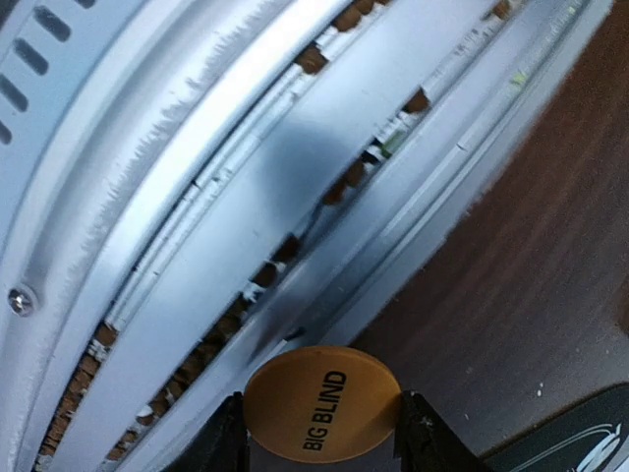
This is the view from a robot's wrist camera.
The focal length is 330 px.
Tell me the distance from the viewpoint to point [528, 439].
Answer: Its depth is about 6.2in.
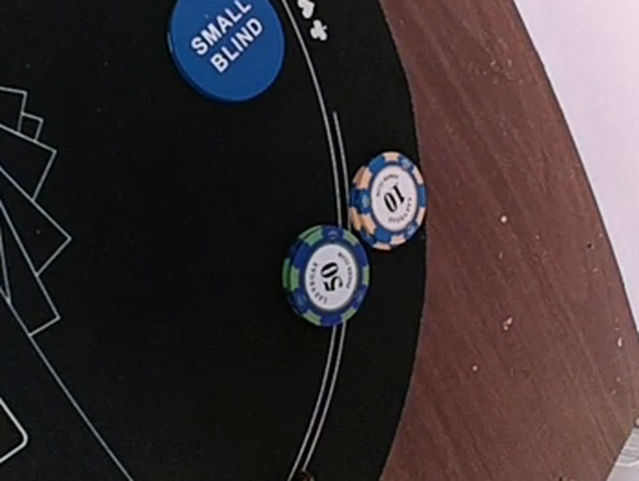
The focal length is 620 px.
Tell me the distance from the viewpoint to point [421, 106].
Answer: Its depth is about 11.4in.
